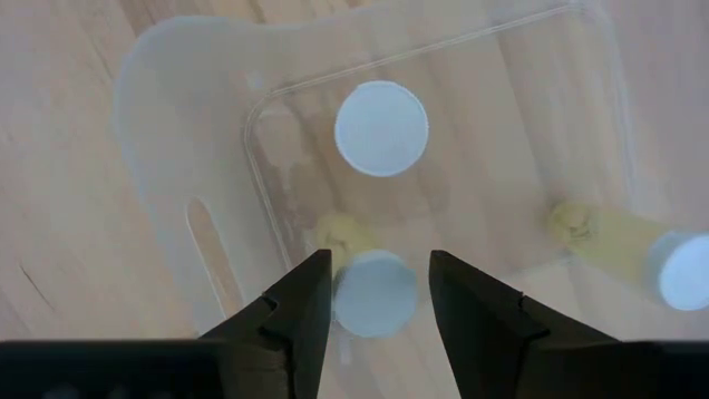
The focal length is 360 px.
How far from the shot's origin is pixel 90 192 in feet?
0.54

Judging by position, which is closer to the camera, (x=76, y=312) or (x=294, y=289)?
(x=294, y=289)

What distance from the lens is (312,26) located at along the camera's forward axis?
0.16 m

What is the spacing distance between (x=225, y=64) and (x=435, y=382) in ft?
0.62

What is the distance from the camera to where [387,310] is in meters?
0.10

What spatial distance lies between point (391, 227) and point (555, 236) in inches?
3.24

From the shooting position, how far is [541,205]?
17.9 cm

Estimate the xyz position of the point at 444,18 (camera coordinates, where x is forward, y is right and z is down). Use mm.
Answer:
(161, 40, -80)

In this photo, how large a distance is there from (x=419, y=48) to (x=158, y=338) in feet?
0.61

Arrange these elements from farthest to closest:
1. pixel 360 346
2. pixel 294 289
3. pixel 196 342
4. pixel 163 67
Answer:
pixel 360 346 > pixel 163 67 > pixel 294 289 > pixel 196 342

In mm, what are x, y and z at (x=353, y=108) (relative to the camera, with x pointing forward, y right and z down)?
(100, 0, -25)

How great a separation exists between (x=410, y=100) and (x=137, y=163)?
12.9cm

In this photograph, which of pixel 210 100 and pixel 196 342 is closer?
pixel 196 342

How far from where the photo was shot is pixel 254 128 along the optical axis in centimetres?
16.3

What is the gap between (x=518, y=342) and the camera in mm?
61

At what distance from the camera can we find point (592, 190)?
7.05 inches

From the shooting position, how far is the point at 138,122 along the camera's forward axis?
16.0 centimetres
